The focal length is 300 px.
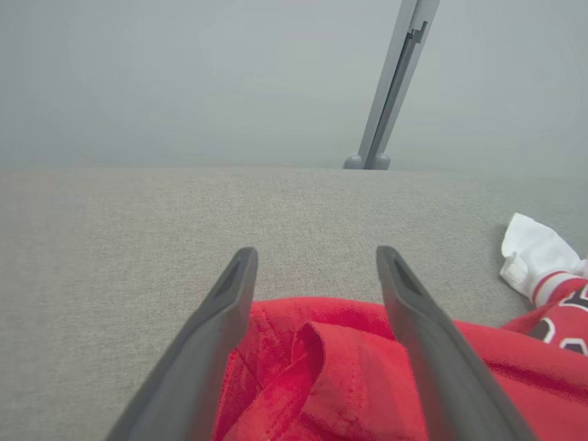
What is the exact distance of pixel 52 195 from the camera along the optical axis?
0.857ft

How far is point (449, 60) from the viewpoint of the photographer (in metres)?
0.565

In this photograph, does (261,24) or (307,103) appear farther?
(307,103)

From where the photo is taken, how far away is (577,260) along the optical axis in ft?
0.782

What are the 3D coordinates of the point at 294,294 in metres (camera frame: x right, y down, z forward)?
(0.000, 0.049, 0.195)

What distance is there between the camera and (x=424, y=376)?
65 mm

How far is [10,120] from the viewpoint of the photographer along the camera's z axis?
19.02 inches

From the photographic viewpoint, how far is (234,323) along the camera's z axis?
80 mm

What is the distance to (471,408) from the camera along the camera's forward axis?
5.0 centimetres

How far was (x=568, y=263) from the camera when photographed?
22.6 centimetres

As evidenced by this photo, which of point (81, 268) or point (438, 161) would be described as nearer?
point (81, 268)

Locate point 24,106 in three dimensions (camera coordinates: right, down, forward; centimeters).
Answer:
(-40.4, -17.1, 47.6)

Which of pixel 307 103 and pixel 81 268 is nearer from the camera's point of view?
pixel 81 268

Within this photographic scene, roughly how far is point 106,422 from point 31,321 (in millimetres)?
77

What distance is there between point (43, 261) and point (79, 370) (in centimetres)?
8.9

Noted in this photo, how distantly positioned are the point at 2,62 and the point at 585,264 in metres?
0.716

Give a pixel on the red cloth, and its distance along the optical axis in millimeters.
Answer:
(329, 367), 105 millimeters

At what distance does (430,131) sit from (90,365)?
2.336 ft
